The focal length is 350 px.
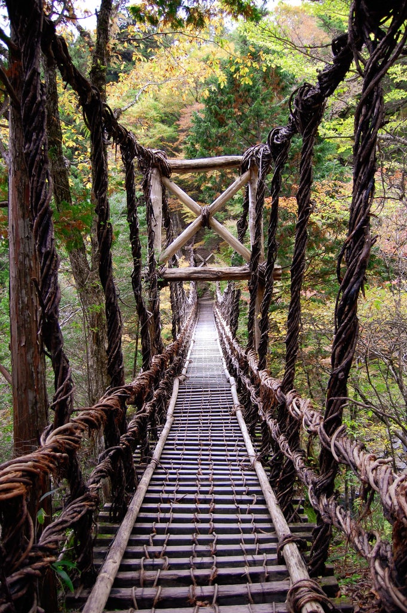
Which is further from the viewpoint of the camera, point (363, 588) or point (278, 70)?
point (278, 70)

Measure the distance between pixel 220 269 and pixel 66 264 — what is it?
2886mm

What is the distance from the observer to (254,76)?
9.59 m

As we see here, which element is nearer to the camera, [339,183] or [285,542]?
[285,542]

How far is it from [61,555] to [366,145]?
2066 mm

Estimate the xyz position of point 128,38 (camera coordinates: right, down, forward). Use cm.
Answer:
(-107, -383, 501)

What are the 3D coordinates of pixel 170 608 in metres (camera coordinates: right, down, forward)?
(-0.13, 1.15, 1.34)

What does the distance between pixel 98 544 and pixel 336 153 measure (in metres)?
10.3

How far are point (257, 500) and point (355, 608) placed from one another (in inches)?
43.1

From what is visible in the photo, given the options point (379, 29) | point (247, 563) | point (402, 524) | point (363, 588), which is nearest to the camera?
point (402, 524)

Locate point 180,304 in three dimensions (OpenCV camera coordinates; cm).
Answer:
(-58, -5, 866)

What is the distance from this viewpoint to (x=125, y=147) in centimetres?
268

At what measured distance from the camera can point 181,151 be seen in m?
18.1

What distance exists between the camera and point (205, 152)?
10984mm

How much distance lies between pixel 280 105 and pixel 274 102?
2.23 ft

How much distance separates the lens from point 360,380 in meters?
7.05

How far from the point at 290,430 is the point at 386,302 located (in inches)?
164

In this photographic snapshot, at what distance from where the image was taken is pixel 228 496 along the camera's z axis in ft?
7.09

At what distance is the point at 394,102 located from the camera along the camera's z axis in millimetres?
7734

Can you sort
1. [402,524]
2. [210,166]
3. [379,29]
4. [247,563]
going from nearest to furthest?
[402,524], [379,29], [247,563], [210,166]

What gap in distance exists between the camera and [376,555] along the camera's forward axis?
915mm

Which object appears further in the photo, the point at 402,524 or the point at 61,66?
the point at 61,66

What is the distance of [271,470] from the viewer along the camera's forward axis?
91.7 inches
